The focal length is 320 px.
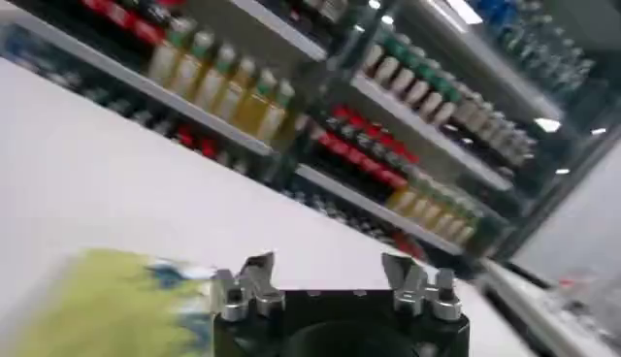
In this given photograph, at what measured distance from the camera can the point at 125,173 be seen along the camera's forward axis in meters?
0.383

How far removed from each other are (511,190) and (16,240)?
62.46 inches

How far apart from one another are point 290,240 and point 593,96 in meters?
1.450

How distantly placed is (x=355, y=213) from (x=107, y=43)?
1125 millimetres

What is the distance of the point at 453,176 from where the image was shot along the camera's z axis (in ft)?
5.613

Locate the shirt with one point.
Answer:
[101, 308]

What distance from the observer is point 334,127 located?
1.124 metres

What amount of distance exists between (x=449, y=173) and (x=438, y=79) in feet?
2.233

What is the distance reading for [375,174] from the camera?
4.031ft

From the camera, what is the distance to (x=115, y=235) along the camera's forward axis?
29.4cm

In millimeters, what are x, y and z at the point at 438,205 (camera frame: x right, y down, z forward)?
(531, 96, 1340)

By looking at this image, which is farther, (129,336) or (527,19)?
(527,19)

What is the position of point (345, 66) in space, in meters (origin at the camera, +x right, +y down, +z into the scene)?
(0.103, -0.344, 0.950)

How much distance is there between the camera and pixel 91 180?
336 millimetres

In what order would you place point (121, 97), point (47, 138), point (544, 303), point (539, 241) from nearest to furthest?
point (47, 138) < point (121, 97) < point (544, 303) < point (539, 241)

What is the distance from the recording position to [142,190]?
373 millimetres

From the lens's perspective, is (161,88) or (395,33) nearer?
(161,88)

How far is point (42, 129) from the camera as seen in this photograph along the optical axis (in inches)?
14.17
